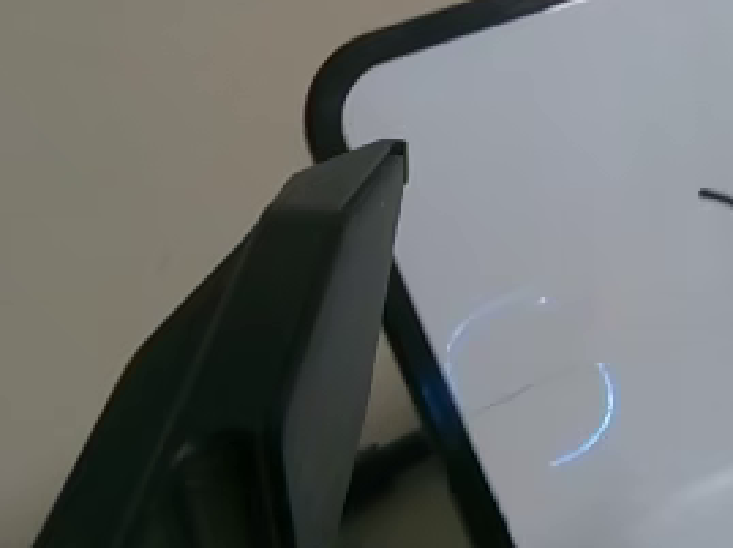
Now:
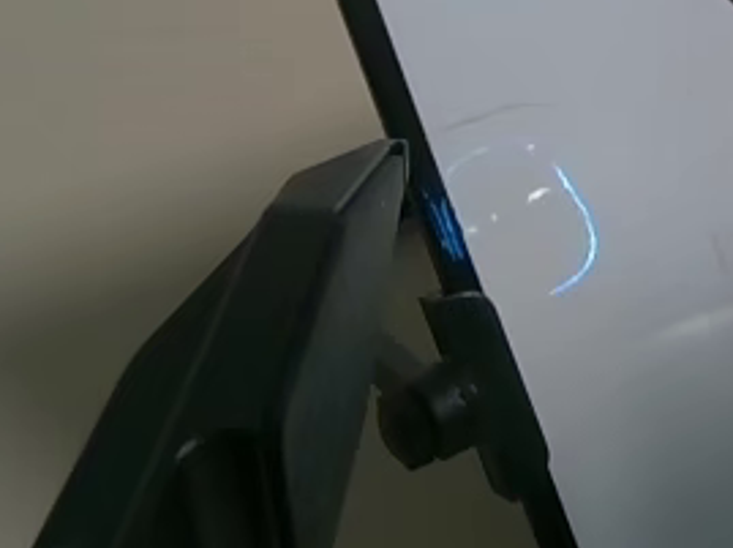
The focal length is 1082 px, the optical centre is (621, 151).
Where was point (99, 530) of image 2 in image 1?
on the gripper
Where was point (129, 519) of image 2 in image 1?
on the gripper
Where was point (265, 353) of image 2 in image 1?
on the gripper
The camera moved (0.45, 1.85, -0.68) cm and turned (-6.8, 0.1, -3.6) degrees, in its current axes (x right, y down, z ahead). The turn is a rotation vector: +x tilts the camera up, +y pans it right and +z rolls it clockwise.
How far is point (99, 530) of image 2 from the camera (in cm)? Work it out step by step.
In image 1: it moves with the camera, so can't triangulate
Depth ≈ 7.0 cm
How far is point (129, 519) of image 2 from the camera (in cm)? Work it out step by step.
In image 1: it moves with the camera, so can't triangulate
Depth ≈ 7.0 cm
